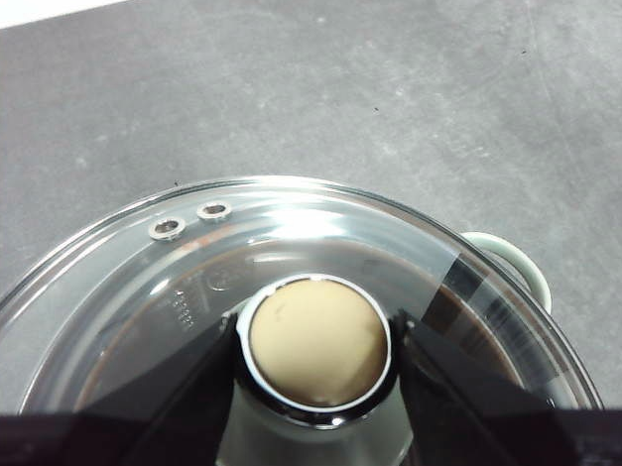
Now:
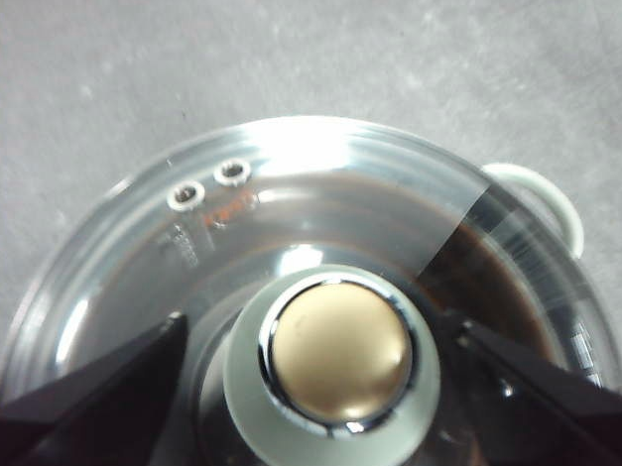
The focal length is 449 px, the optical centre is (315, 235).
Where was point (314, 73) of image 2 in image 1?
[298, 144]
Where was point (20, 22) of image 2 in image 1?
[18, 98]
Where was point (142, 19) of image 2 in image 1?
[136, 96]
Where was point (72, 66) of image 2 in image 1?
[69, 140]
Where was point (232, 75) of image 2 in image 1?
[221, 147]
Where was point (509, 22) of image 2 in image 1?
[471, 97]
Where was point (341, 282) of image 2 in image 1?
moved
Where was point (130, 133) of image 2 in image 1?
[124, 201]
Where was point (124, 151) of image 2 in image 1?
hidden
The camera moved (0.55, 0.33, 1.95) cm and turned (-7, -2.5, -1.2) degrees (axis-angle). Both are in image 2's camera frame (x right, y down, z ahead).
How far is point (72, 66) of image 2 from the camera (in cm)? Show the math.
Same point in image 1: (69, 140)
Lens distortion: small
With the camera's turn undone = (69, 140) rotated by (7, 2.5, 1.2) degrees = (89, 79)
Parallax in x = 89 − 72 = 17 px
Pixels from centre = 89 − 315 = -226 px
Depth = (focal length × move right − pixels from centre × move ahead) ÷ parallax = (449 × 0.55 − (-226) × 1.95) ÷ 17 = (246.95 − (-440.7)) ÷ 17 = 687.65 ÷ 17 = 40.4 cm
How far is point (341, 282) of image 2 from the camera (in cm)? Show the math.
Same point in image 1: it moved, so can't triangulate
Depth ≈ 13.5 cm
